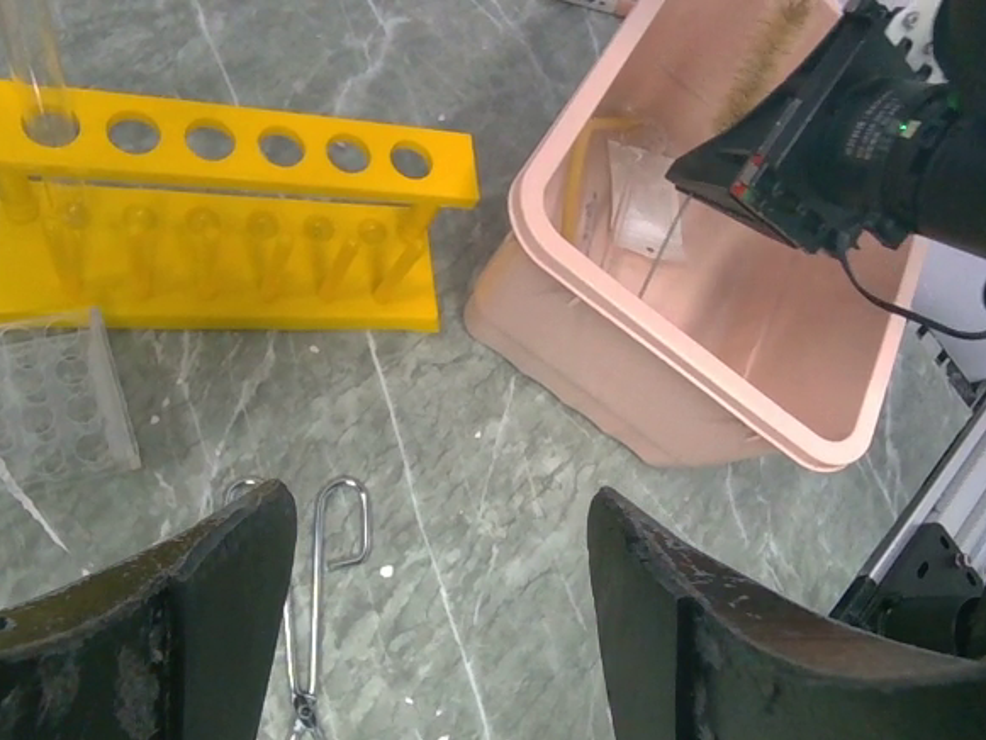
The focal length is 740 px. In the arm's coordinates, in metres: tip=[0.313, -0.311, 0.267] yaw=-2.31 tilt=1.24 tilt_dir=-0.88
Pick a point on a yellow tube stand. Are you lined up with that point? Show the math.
Yellow tube stand: at (245, 236)
Going straight down, the gripper lands at: (277, 593)
Offset right in the image ≈ -0.037 m
Offset up in the image ≈ 0.188 m
Image right, in the arm's axes = (cos(yaw), sin(yaw)) = (cos(-2.31), sin(-2.31)) = (-0.674, -0.739)
Image up, in the arm's axes = (-sin(yaw), cos(yaw)) = (0.739, -0.674)
Move = offset right · image right + offset up · image up = -0.037 · (-0.674, -0.739) + 0.188 · (0.739, -0.674) = (0.164, -0.099) m
Goal = tip + move = (0.313, -0.311) + (0.164, -0.099) = (0.477, -0.410) m
Distance to move = √(0.164² + (-0.099)²) = 0.192 m
Lined up (within 0.02 m)? 0.192 ≥ 0.02, so no
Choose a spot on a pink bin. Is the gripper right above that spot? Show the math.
Pink bin: at (723, 369)
Going straight down, the gripper lands at: (277, 593)
Offset right in the image ≈ 0.173 m
Offset up in the image ≈ 0.095 m
Image right, in the arm's axes = (cos(yaw), sin(yaw)) = (cos(-2.31), sin(-2.31)) = (-0.674, -0.739)
Image up, in the arm's axes = (-sin(yaw), cos(yaw)) = (0.739, -0.674)
Move = offset right · image right + offset up · image up = 0.173 · (-0.674, -0.739) + 0.095 · (0.739, -0.674) = (-0.046, -0.192) m
Goal = tip + move = (0.313, -0.311) + (-0.046, -0.192) = (0.267, -0.503) m
Distance to move = √((-0.046)² + (-0.192)²) = 0.197 m
Lined up (within 0.02 m)? 0.197 ≥ 0.02, so no
